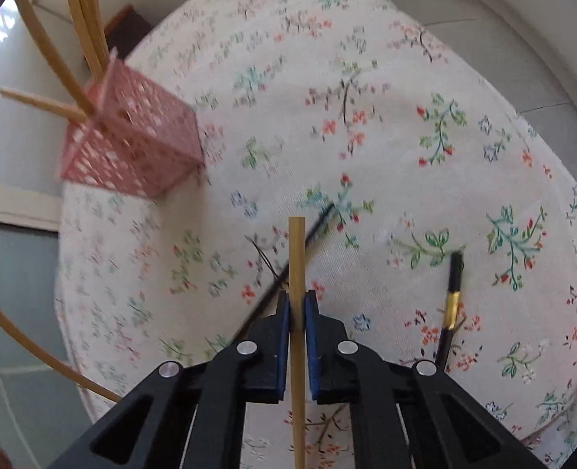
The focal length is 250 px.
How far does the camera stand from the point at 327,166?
5.86 inches

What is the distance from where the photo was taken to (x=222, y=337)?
6.45 inches

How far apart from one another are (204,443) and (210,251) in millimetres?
148

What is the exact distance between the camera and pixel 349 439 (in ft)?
0.390

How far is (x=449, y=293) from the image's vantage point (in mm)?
112

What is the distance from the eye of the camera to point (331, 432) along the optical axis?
124 millimetres

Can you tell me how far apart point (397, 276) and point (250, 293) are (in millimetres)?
91

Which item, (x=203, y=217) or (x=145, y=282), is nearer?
(x=203, y=217)

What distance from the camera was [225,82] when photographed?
19.5 cm

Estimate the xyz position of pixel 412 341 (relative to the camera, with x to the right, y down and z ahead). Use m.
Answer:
(0.068, 0.059, 0.117)

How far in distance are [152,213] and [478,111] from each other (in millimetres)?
271

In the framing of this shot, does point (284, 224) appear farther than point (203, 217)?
No

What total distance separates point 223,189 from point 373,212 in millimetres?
106

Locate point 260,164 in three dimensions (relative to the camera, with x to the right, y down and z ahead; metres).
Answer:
(-0.019, -0.048, 0.167)

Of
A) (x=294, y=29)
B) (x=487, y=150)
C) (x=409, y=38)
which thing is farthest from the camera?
(x=294, y=29)

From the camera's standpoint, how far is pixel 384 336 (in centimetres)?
12.4

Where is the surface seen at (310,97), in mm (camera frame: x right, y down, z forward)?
(15, -97, 159)

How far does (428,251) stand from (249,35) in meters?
0.257

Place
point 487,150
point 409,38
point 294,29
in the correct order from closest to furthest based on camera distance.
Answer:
point 487,150, point 409,38, point 294,29

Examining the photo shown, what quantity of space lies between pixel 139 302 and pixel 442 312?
245mm

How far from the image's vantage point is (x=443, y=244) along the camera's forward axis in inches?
4.64

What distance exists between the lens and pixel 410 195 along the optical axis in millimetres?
128

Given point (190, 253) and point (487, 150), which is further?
point (190, 253)
